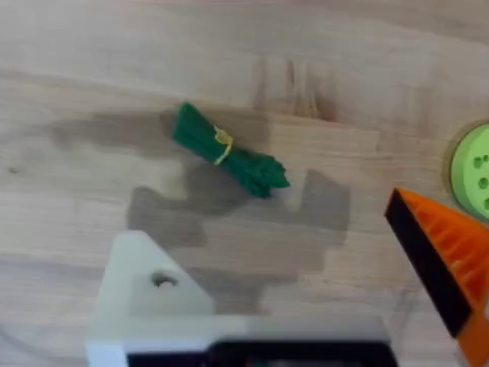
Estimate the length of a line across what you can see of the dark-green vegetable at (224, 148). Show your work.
True size ≈ 9.6 cm
Edges: (176, 115), (280, 188)
Apparent size = √((280 - 176)² + (188 - 115)²) = 127 px
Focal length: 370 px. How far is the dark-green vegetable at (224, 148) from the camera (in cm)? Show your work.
Distance from the camera = focal length · true size / apparent size = 370 · 9.6 / 127 = 28.0 cm
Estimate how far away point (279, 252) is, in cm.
31.7
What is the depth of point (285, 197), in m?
0.314
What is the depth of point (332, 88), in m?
0.315
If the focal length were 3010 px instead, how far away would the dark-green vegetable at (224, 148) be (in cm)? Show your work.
Distance from the camera = focal length · true size / apparent size = 3010 · 9.6 / 127 = 227.5 cm
